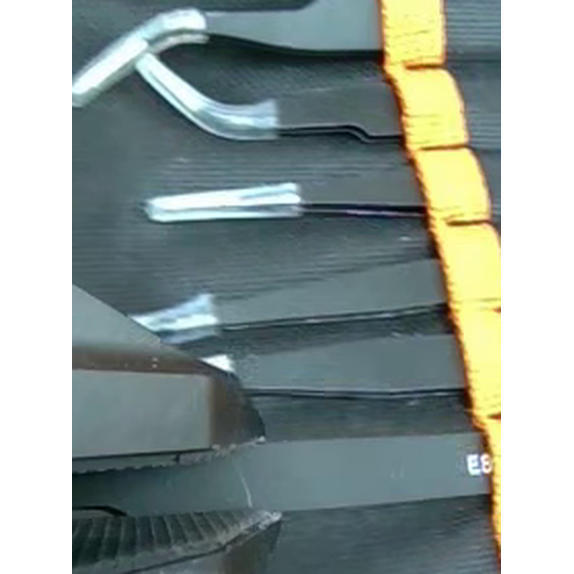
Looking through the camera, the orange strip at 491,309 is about 0.127 m away.
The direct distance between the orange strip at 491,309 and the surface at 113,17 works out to 0.079 m.
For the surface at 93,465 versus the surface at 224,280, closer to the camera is the surface at 93,465.
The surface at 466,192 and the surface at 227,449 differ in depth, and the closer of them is the surface at 227,449.
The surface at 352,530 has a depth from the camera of 0.112 m.
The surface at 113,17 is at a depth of 0.144 m.
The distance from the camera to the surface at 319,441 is 0.110 m.
